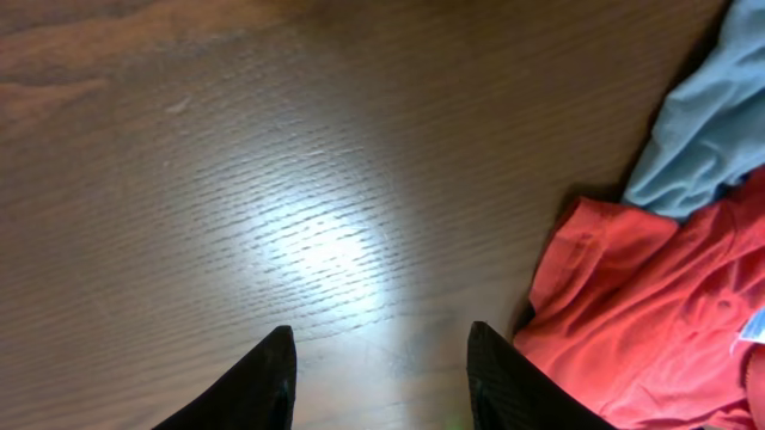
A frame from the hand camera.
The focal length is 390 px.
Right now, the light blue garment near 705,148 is 19.9 cm from the gripper tips.
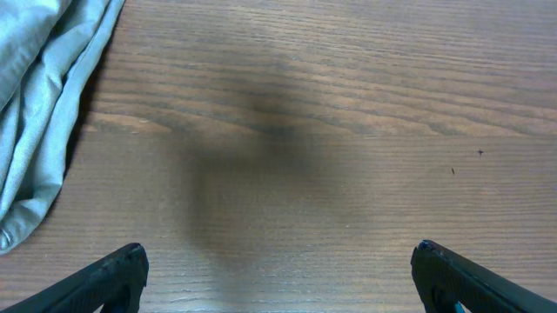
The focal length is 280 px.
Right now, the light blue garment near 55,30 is 25.7 cm from the gripper tips.
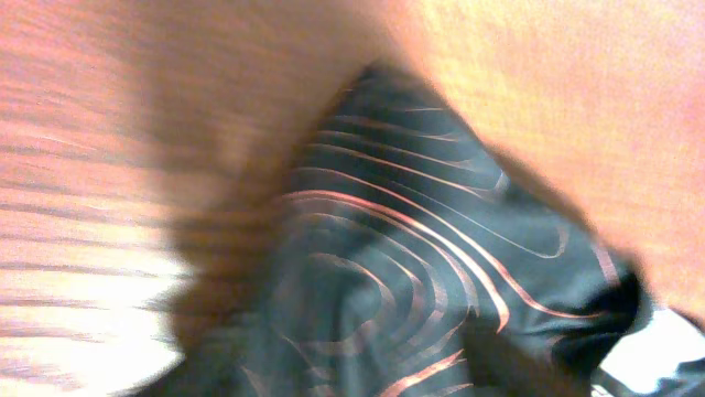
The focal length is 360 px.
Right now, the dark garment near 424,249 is 7.6 cm from the gripper tips.
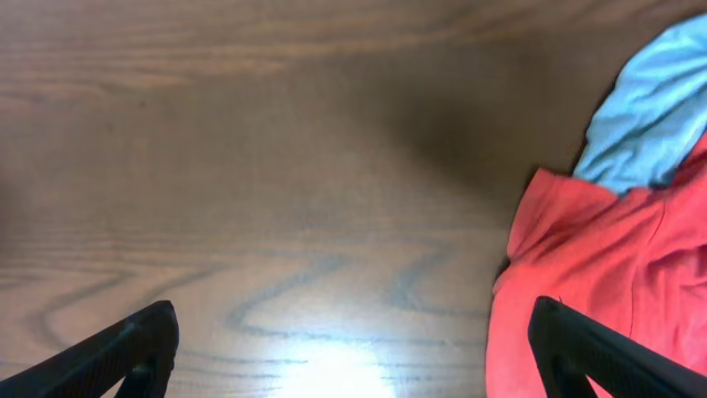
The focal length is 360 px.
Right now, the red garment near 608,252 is 23.6 cm from the gripper tips.
